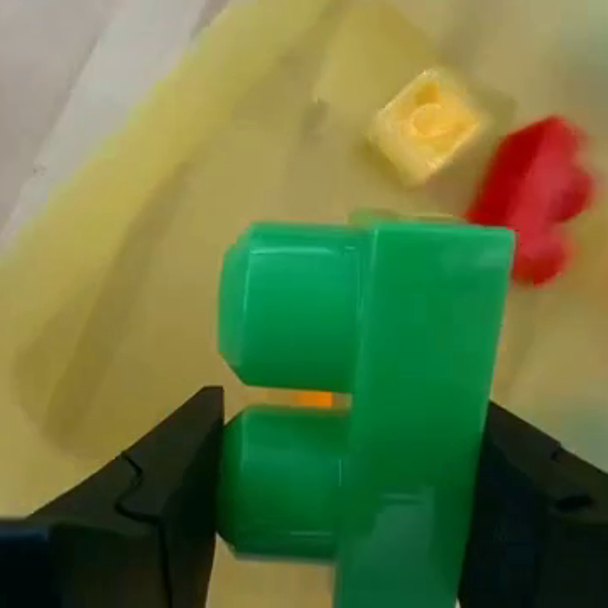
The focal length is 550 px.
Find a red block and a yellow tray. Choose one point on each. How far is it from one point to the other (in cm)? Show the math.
Red block: at (536, 195), depth: about 21.2 cm
Yellow tray: at (66, 352), depth: about 20.6 cm
Offset in the image plane: about 19.0 cm
Depth offset = 21.2 - 20.6 = 0.6 cm
Straight-line distance = sqrt(offset in the image plane^2 + depth offset^2) = sqrt(19.0^2 + 0.6^2) = 19.0 cm
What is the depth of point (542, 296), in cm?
24.6
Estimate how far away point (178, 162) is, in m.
0.223
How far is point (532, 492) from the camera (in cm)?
6.4
